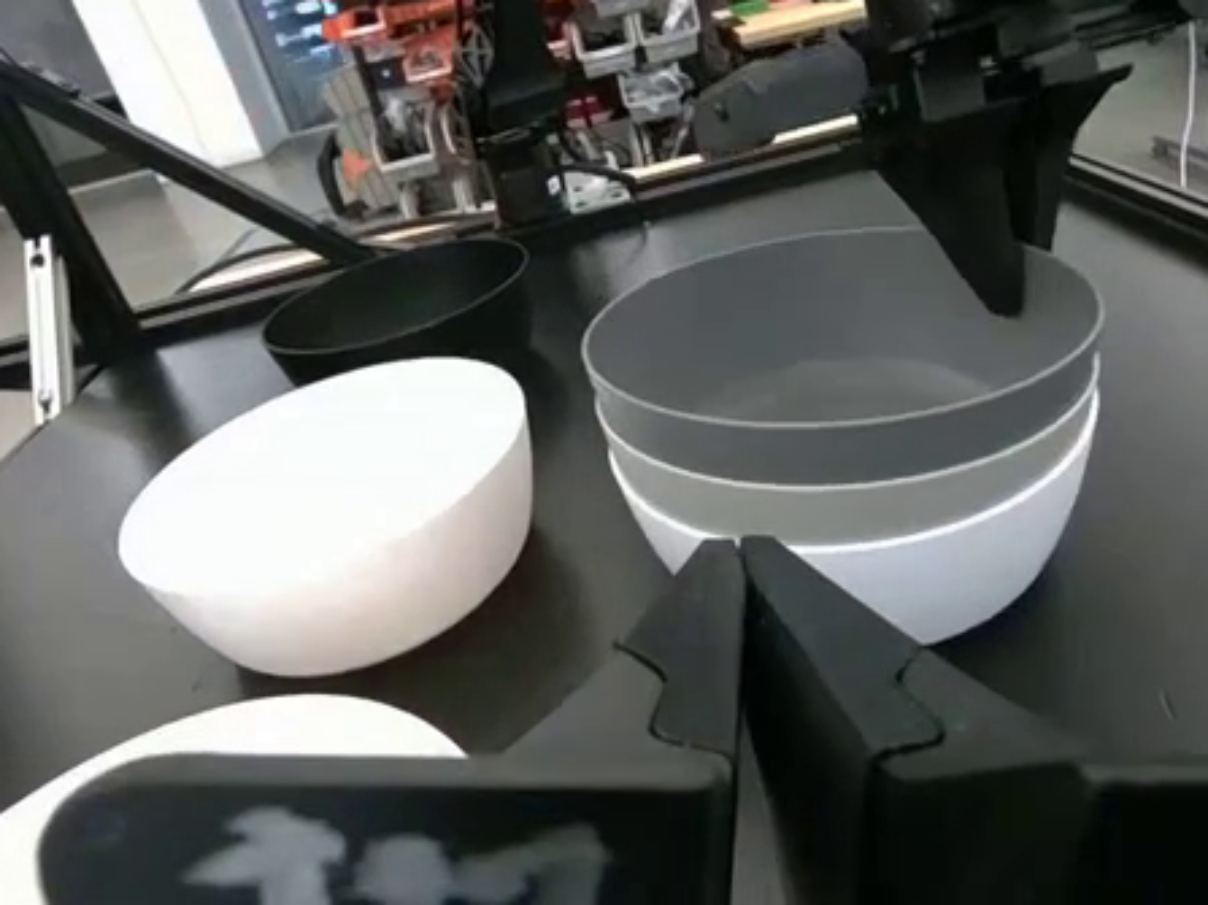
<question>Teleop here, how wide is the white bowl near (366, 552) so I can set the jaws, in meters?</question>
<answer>0.134 meters</answer>
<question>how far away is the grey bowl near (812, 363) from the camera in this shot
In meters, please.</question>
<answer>0.352 meters</answer>
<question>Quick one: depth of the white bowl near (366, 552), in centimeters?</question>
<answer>27.5 centimeters</answer>
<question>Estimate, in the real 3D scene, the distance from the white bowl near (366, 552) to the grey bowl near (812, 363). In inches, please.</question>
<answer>7.3 inches</answer>
